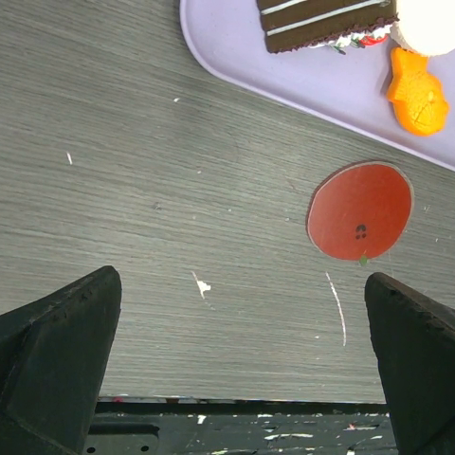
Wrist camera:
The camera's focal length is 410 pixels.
Horizontally, the orange coaster at (360, 209) is offset from the gripper to the right.
Right now, the chocolate cake slice is 15 centimeters from the gripper tips.
The lateral move that lines the hand up with the orange fish-shaped cookie is 11 centimeters right.
Moving straight along its axis, the tool tip reaches the level of the orange fish-shaped cookie after 15 centimeters.
Only counting the approach direction, the orange coaster at (360, 209) is forward of the fingertip plane by 13 centimeters.
